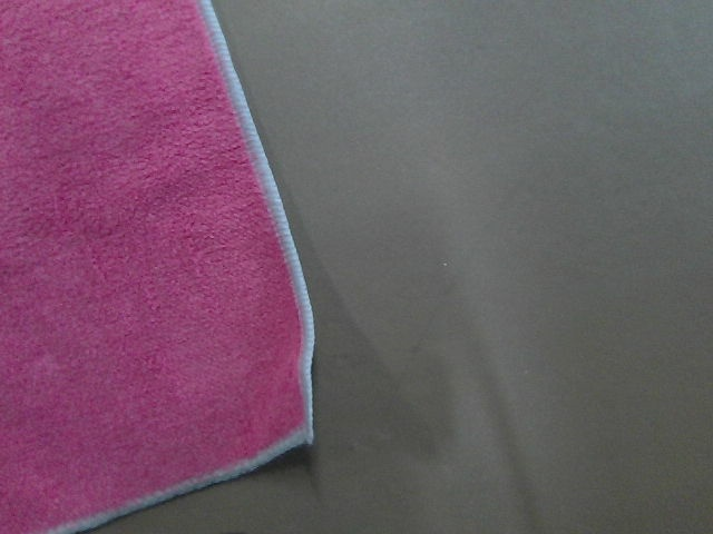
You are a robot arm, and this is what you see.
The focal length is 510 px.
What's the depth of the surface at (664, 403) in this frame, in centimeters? Approx. 21.5 cm
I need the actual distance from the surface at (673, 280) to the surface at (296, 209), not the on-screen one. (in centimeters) Approx. 16.2 cm
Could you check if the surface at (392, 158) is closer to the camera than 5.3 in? No
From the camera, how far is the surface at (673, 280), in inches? Approx. 8.5 in
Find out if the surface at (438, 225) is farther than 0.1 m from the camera Yes
